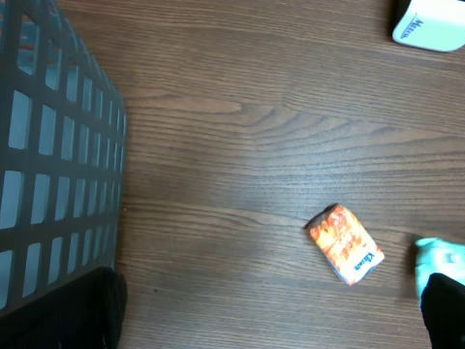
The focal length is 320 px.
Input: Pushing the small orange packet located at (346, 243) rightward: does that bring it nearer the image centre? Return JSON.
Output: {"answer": "no"}
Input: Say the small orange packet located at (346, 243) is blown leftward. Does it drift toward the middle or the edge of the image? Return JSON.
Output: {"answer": "the middle"}
